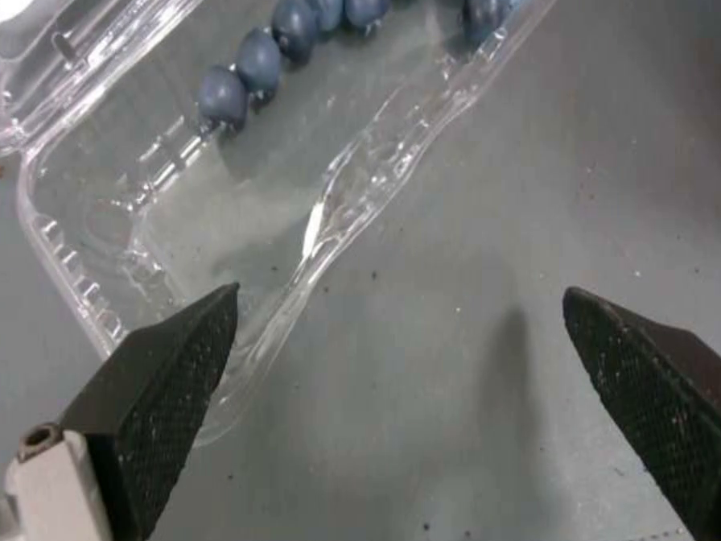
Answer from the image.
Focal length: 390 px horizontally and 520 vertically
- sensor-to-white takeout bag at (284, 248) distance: no white takeout bag in this image
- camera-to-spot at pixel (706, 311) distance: 13 centimeters
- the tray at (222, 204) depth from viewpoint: 15 centimeters
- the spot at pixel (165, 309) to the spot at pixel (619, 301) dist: 16 centimeters
